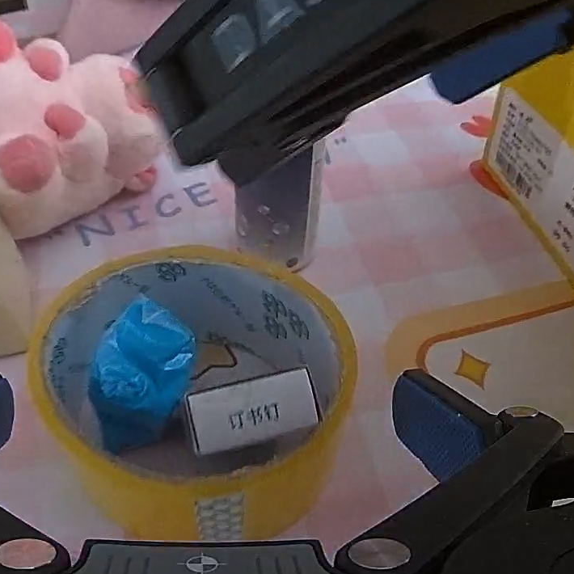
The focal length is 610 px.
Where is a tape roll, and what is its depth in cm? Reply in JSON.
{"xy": [236, 299], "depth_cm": 19.4}
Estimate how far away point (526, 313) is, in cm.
21.6
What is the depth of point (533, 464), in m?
0.07
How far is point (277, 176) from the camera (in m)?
0.21
